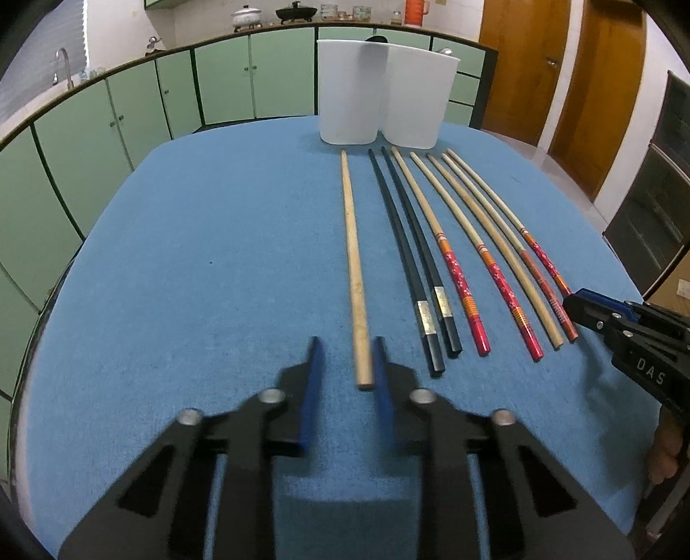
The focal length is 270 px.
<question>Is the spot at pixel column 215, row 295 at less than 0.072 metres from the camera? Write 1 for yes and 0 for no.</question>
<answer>0</answer>
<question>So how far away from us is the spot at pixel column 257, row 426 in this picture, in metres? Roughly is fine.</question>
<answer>Somewhere near 0.06 metres.</answer>
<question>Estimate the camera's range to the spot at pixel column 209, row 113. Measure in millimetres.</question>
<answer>The spot at pixel column 209, row 113 sits about 1616 millimetres away.</answer>
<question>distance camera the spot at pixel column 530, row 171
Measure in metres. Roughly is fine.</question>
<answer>Close to 0.29 metres.</answer>
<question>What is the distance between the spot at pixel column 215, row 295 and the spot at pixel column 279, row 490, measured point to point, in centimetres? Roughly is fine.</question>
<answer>Best guess: 11 centimetres.</answer>
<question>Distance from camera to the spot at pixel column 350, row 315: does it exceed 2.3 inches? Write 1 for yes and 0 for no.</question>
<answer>1</answer>
